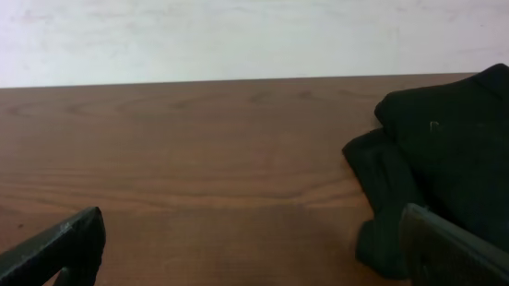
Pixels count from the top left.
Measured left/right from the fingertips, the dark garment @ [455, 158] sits 0.198 meters to the right.
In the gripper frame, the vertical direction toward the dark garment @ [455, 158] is down.
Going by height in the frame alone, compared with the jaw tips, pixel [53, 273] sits lower.
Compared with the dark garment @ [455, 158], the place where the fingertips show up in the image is lower.
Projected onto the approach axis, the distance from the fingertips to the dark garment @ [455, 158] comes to 0.174 meters.
